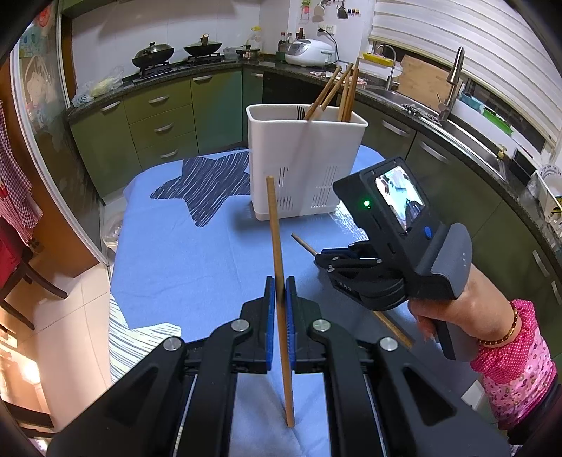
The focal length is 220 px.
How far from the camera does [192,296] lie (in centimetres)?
23.8

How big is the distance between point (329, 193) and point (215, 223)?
174 mm

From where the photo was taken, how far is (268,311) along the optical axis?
0.087m

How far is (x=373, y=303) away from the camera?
0.485ft

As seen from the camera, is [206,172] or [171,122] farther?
[171,122]

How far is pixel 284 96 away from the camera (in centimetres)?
108.5

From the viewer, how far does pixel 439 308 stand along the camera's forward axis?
11.4 centimetres

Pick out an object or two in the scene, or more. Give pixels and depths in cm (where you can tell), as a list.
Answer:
- wooden chopstick (274, 231): 14.7 cm
- white utensil caddy (301, 158): 24.7 cm
- sink counter (456, 129)
- blue tablecloth (182, 253): 27.6 cm

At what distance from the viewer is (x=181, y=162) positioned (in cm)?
41.9

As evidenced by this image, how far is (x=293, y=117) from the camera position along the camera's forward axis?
0.824 ft

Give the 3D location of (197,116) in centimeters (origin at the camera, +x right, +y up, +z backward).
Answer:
(-59.0, 83.0, -133.4)

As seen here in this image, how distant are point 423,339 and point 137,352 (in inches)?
13.94

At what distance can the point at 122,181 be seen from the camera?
50.33 inches

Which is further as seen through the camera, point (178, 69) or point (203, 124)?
point (203, 124)

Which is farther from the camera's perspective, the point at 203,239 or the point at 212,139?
the point at 212,139

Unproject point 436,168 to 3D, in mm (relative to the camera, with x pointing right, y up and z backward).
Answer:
(575, 226, -610)

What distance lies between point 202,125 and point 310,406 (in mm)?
1695

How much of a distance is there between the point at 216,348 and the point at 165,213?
315mm
